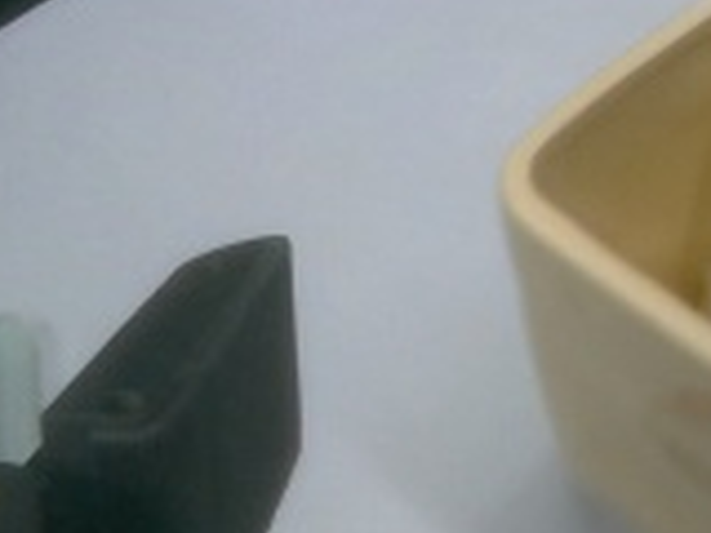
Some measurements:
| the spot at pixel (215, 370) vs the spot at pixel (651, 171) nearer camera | spot at pixel (215, 370) |
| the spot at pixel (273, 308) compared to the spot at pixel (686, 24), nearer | spot at pixel (273, 308) |
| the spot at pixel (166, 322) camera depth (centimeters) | 8.4 |
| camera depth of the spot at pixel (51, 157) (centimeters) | 40.2 |
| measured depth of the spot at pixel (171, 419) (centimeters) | 7.0 |
